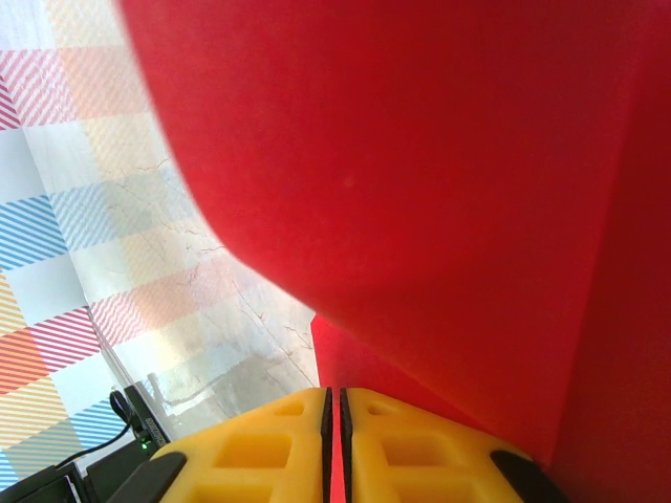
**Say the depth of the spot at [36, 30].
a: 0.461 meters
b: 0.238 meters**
b: 0.238 meters

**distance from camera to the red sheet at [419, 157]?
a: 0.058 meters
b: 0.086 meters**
a: 0.058 meters

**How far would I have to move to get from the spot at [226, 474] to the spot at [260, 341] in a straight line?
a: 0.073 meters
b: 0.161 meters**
a: 0.073 meters

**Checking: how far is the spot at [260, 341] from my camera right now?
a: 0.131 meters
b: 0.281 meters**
a: 0.131 meters

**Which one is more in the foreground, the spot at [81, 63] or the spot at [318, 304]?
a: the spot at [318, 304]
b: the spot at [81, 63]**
a: the spot at [318, 304]

